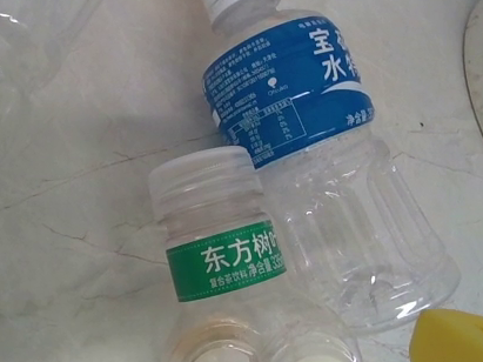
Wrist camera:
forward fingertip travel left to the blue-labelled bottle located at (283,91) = 9.4 cm
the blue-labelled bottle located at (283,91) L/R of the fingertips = right
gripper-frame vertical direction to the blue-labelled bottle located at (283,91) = up
